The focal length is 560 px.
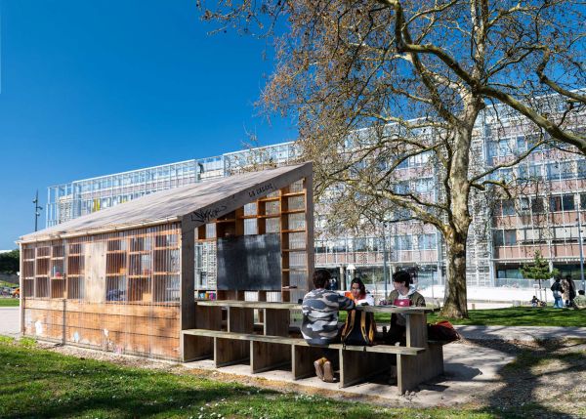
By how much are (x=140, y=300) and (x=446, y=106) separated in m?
7.78

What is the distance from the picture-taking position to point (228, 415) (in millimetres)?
5902

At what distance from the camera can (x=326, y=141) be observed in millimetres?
15031

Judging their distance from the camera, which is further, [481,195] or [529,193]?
[481,195]

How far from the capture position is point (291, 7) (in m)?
9.38

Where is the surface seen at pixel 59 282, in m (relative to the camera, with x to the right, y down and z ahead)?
(-5.72, 1.79, 13.65)

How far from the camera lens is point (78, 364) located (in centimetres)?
969

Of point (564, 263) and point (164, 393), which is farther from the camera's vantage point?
point (564, 263)

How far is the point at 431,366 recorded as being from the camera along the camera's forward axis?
8602 millimetres

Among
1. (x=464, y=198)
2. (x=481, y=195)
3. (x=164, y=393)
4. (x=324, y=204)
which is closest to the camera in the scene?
(x=164, y=393)

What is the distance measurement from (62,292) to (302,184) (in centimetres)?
643

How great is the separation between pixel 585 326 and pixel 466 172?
5462 millimetres

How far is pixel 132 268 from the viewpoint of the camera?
11.1 metres

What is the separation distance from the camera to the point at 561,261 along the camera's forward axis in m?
49.8

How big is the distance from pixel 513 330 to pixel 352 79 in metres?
7.04

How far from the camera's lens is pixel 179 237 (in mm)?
10031

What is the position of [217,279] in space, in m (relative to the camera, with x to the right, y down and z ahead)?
(-1.76, 1.64, 13.02)

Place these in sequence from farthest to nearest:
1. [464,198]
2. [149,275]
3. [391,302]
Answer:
[464,198] → [149,275] → [391,302]

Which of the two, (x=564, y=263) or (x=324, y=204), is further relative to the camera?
(x=564, y=263)

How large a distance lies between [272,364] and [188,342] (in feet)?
5.36

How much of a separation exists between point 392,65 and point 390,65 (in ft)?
0.49

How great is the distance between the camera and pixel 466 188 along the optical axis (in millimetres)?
16688

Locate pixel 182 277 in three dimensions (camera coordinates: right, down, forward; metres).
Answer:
(-1.98, 1.22, 9.96)
